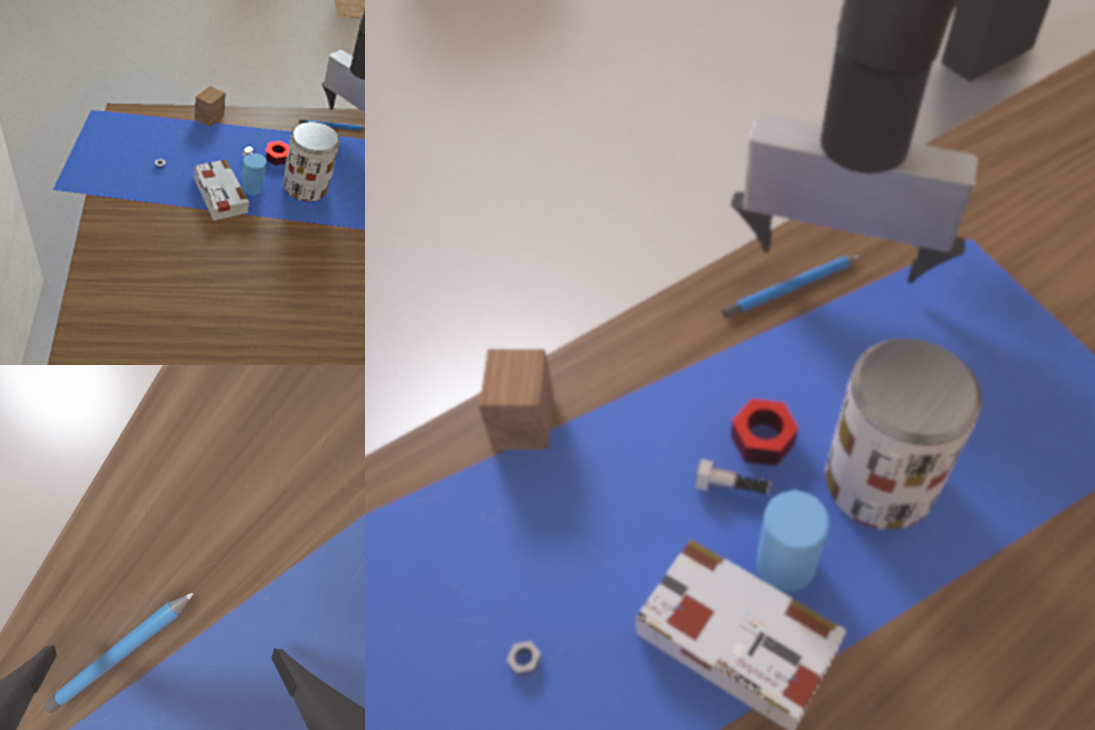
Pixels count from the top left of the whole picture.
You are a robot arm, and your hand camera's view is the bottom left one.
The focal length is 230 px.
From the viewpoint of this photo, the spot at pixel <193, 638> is 13 centimetres away.
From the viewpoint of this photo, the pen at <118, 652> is 12 centimetres away.
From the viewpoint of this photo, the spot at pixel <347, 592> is 13 centimetres away.
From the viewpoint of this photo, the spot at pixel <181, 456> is 9 centimetres away.
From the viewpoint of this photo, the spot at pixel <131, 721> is 16 centimetres away.
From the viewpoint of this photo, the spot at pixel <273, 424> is 9 centimetres away.
